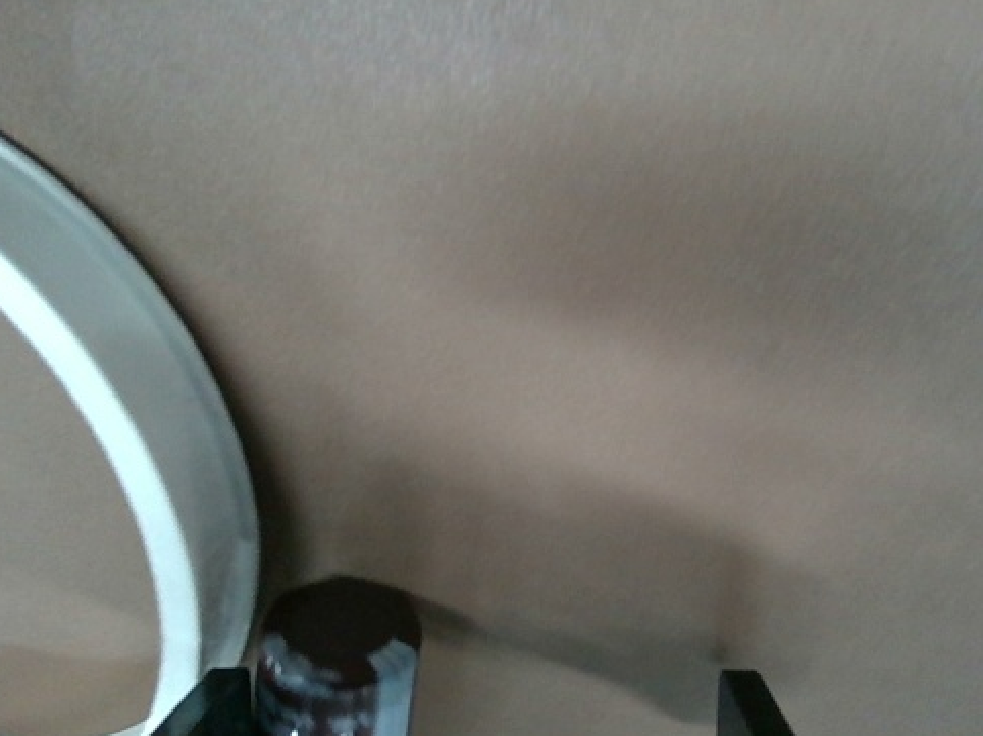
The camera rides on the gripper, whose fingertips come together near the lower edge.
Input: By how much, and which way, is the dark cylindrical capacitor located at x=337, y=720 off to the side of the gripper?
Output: 0.024 metres left
